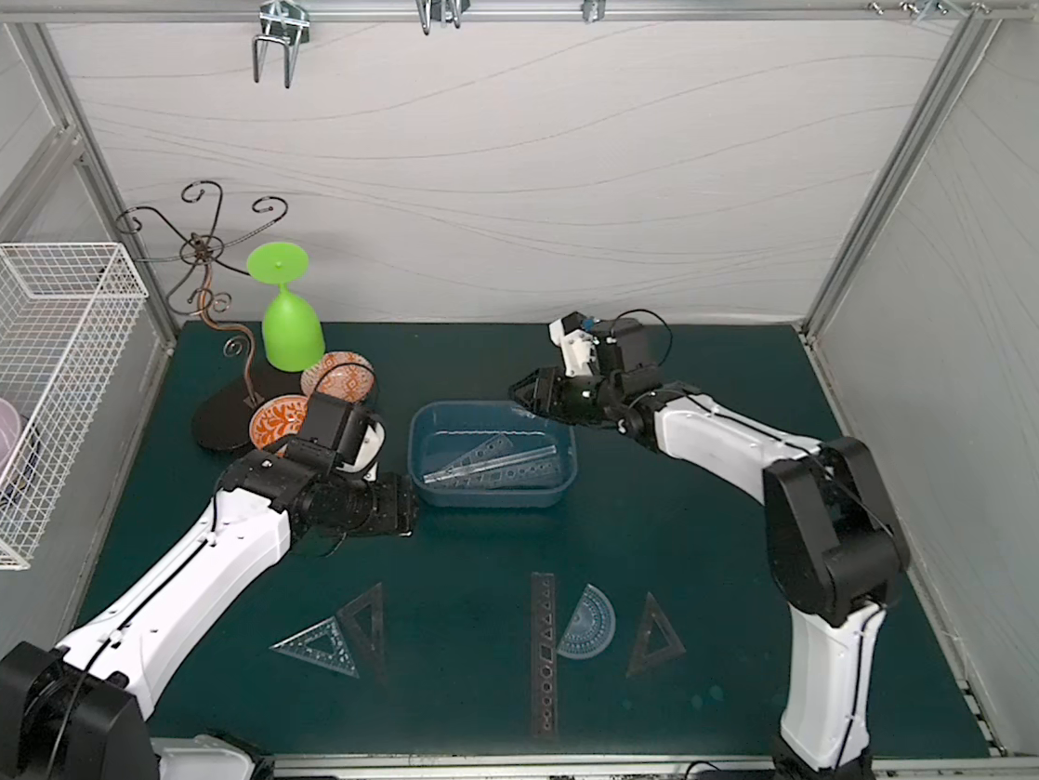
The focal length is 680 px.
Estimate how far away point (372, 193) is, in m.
1.064
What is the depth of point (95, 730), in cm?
39.8
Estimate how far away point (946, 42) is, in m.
0.883
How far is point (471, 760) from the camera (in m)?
0.810
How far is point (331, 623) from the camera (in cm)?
89.0
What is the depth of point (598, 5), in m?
0.789
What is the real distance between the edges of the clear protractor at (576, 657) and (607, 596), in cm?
8.9
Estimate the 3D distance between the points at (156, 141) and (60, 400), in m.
0.492
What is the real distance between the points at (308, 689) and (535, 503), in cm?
39.6
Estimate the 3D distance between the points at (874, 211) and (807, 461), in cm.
67.6
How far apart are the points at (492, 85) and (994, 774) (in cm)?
105.2
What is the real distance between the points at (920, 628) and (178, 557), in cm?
92.4
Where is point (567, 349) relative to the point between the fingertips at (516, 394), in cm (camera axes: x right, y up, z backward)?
6.4, 6.1, 6.1
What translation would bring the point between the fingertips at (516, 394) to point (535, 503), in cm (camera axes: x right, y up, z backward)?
3.1, -16.1, -3.5
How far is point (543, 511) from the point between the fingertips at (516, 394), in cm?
18.1
